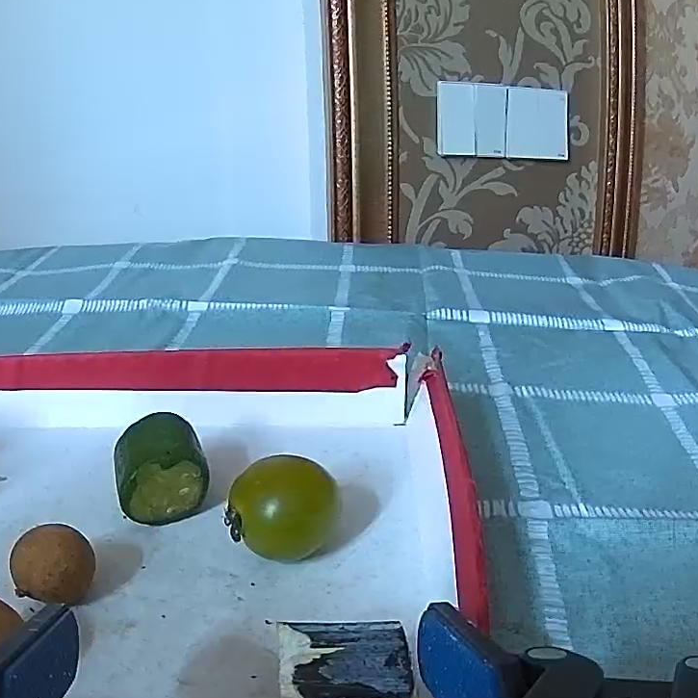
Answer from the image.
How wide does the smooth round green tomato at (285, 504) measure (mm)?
36 mm
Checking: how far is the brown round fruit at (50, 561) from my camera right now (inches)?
8.5 in
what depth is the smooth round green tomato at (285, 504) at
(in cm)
22.5 cm
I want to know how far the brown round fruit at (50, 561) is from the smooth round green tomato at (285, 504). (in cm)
7.5 cm
